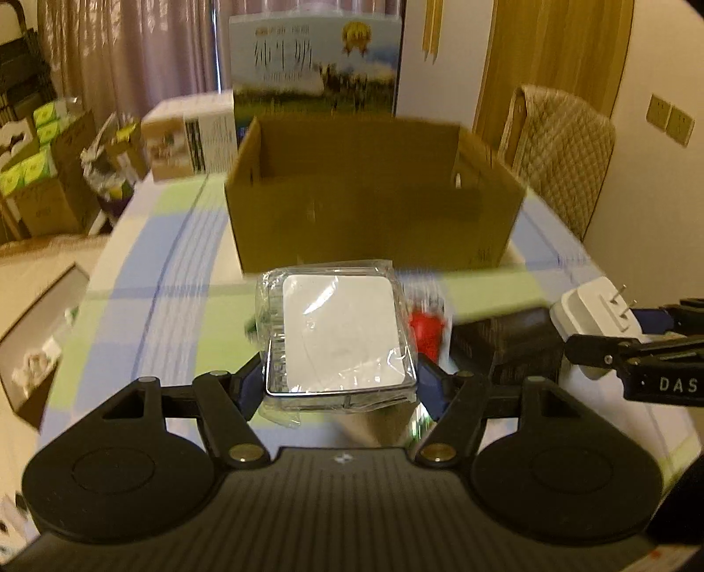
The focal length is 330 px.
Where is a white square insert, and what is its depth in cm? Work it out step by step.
Location: (339, 335)
Endpoints: (284, 334), (397, 328)
Apparent span = sqrt((397 - 284)^2 + (334 - 328)^2) = 113 px
True span ≈ 4.9 cm
Depth = focal length * true span / apparent span = 330 * 4.9 / 113 = 14.3 cm
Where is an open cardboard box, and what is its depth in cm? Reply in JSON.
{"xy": [374, 220], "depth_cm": 33.7}
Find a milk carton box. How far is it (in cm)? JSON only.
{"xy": [317, 66], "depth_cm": 43.5}
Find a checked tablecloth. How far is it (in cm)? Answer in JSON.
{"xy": [176, 286], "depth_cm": 36.9}
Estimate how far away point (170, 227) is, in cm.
44.8
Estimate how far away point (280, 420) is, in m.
0.264
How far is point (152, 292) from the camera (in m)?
0.359
